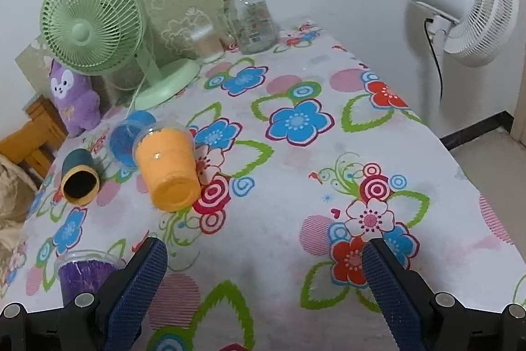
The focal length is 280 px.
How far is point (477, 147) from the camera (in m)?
1.00
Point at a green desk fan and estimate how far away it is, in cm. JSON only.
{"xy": [92, 12], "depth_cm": 34.9}
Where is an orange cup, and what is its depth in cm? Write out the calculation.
Location: (163, 148)
Opposite edges: (142, 176), (194, 156)
Span in pixels = √((194 - 142)² + (176 - 156)²) = 56 px
Actual span ≈ 5.9 cm
Depth = focal length × actual span / span in pixels = 280 × 5.9 / 56 = 29.5 cm
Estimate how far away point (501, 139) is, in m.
0.97
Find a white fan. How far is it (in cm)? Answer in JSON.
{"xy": [475, 4], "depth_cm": 40.3}
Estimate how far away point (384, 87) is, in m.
0.32
